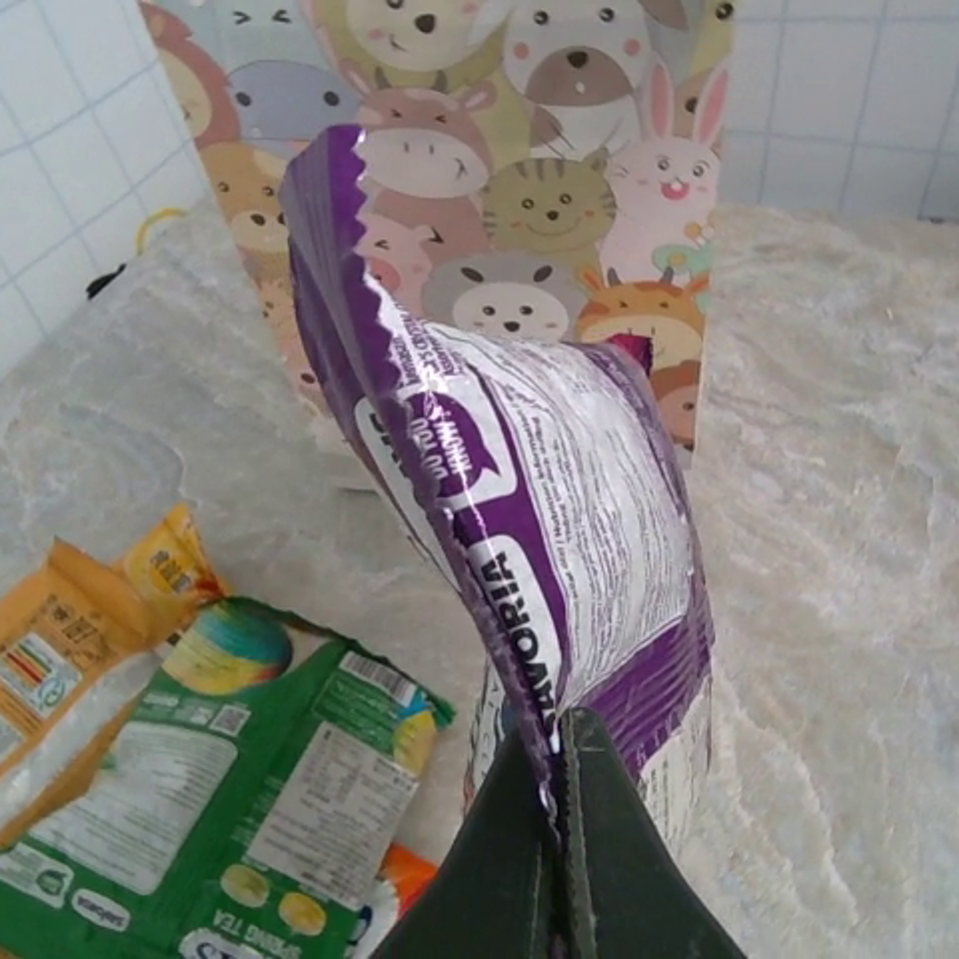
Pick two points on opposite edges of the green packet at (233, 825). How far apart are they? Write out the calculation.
Real span ≈ 11.8 cm
Endpoints: (109, 754), (364, 900)
Span in the image = √((364 − 109)² + (900 − 754)²) = 294 px
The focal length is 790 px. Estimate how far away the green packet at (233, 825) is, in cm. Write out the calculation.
Depth = focal length × real span ÷ span in the image = 790 × 11.8 ÷ 294 = 31.7 cm
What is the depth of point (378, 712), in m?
0.342
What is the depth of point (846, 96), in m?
0.621
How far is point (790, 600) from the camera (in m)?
0.396
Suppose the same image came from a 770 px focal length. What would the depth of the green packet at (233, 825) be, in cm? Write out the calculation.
Depth = focal length × real span ÷ span in the image = 770 × 11.8 ÷ 294 = 30.9 cm
